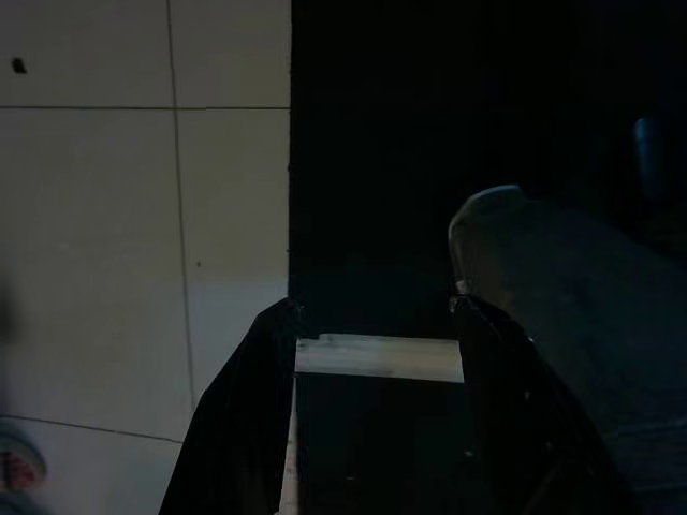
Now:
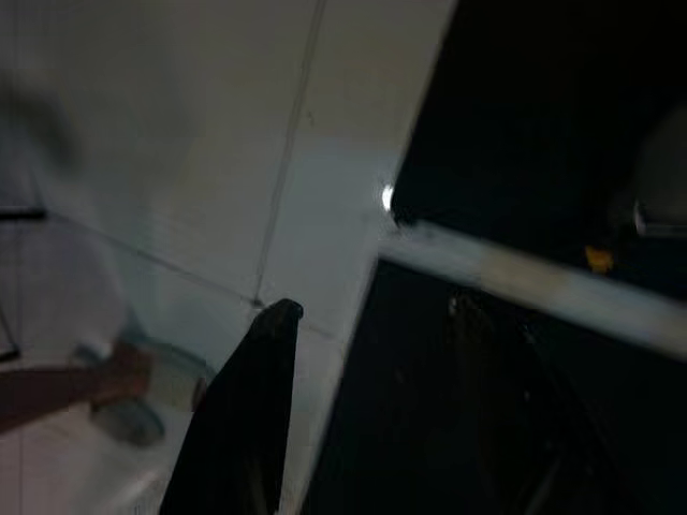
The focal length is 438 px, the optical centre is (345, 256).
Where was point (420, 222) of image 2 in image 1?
[322, 335]
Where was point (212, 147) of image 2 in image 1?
[115, 311]
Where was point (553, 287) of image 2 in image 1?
[453, 361]
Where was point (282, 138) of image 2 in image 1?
[177, 289]
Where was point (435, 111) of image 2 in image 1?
[303, 236]
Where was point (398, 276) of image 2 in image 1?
[318, 386]
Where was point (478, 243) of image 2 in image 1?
[377, 340]
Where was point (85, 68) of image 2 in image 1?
out of view
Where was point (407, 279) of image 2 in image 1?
[327, 387]
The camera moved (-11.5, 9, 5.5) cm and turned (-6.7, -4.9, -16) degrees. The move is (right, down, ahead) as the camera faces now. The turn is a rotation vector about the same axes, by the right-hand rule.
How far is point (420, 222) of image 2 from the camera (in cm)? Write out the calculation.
Same point in image 1: (322, 335)
Lens distortion: small
With the camera's turn undone = (322, 335) rotated by (6.7, 4.9, 16) degrees = (346, 279)
Shift in x = 346 − 420 = -74 px
Pixels from centre = 346 − 345 = 1 px
Depth = (focal length × move right − pixels from centre × move ahead) ÷ shift = (438 × (-11.5) − 1 × 5.5) ÷ (-74) = (-5037 − 5.5) ÷ (-74) = -5042.5 ÷ (-74) = 68.1 cm
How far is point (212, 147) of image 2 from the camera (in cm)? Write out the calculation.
Same point in image 1: (115, 311)
Lens distortion: small
With the camera's turn undone = (115, 311) rotated by (6.7, 4.9, 16) degrees = (161, 201)
Shift in y = 201 − 147 = 54 px
Pixels from centre = 201 − 256 = -55 px
Depth = (focal length × move down − pixels from centre × move ahead) ÷ shift = (438 × 9 − (-55) × 5.5) ÷ 54 = (3942 − (-302.5)) ÷ 54 = 4244.5 ÷ 54 = 78.6 cm
